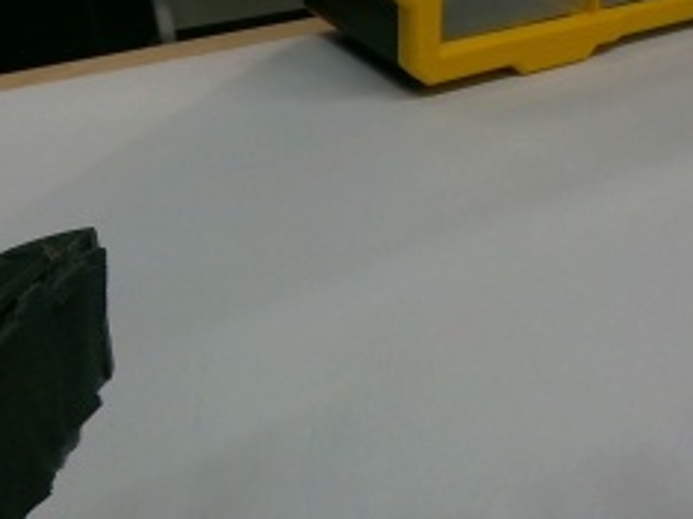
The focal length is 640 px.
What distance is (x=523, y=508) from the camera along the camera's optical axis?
0.159m

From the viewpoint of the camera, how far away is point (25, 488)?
0.235 ft

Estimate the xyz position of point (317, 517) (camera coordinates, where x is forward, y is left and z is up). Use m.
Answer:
(0.161, 0.007, -0.064)

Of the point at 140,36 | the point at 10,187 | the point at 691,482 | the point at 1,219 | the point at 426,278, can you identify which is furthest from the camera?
the point at 140,36

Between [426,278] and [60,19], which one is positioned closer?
[426,278]

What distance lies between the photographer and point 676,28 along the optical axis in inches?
17.00

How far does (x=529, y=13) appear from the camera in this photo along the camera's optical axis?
1.213ft

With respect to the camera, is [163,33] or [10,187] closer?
[10,187]

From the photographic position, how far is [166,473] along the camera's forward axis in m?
0.172

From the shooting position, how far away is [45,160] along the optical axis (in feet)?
1.035

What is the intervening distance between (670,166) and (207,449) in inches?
9.16

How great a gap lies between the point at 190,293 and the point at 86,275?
149mm

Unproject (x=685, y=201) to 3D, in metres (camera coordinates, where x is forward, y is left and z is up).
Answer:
(0.262, -0.141, 0.024)

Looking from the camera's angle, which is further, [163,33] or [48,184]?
[163,33]

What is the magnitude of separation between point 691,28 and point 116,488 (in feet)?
1.491

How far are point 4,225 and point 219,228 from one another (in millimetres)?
92

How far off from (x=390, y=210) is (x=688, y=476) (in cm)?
14.6

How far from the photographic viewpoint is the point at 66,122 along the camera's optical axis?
0.349m

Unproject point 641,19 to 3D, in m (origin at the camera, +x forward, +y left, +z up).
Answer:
(0.395, -0.188, 0.153)

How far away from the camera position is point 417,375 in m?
0.195

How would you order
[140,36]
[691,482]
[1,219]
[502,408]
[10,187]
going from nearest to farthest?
[691,482]
[502,408]
[1,219]
[10,187]
[140,36]

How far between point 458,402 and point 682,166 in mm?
175

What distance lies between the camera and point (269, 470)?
17.2 cm
